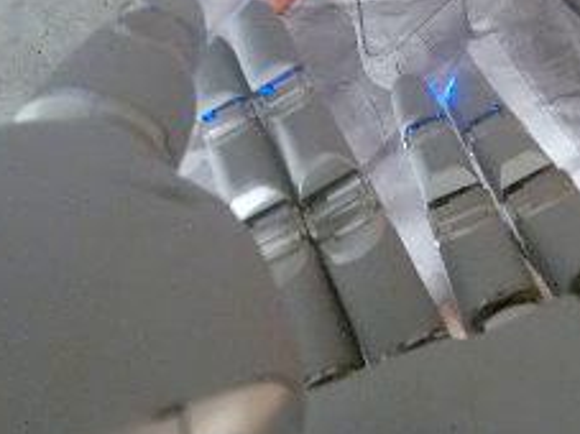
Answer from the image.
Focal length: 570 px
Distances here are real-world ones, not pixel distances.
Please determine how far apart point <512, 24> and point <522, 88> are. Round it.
7 cm

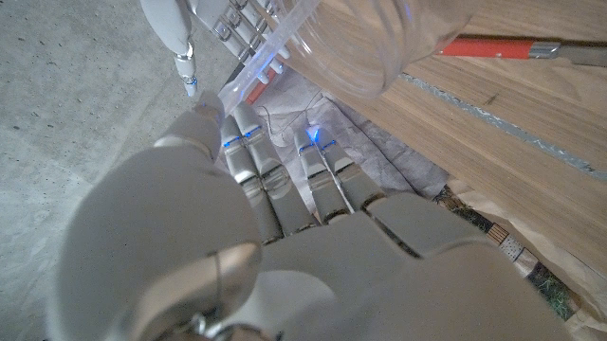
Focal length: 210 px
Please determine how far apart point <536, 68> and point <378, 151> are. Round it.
39 cm

